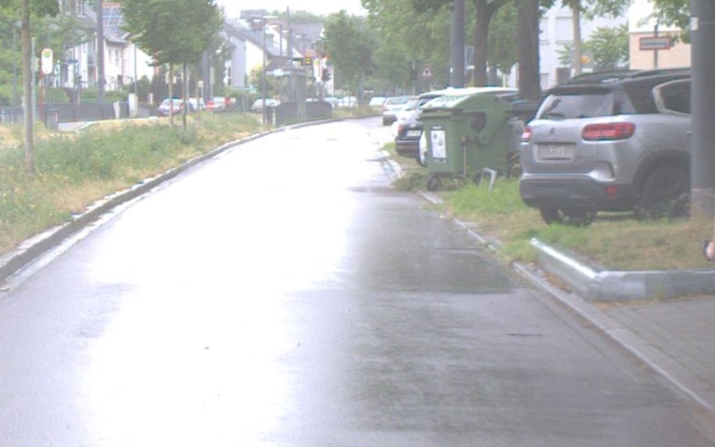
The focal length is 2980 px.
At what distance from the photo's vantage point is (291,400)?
48.6 ft

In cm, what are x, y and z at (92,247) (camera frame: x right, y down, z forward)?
(-240, 22, 2700)

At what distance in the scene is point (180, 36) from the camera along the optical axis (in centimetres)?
7481

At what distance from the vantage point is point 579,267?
24.9 meters

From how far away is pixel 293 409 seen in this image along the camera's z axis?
561 inches

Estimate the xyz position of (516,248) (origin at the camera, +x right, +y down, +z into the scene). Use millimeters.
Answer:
(1515, 241, 28715)

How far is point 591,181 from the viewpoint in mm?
30614

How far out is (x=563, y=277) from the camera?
24.3m

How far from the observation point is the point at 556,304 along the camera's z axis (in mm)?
21461

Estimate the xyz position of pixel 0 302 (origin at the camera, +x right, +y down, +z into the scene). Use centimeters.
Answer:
(-243, 53, 2022)

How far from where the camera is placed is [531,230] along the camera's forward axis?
1221 inches

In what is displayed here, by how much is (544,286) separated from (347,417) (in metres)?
9.51

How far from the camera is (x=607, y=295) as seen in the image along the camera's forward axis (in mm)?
22261
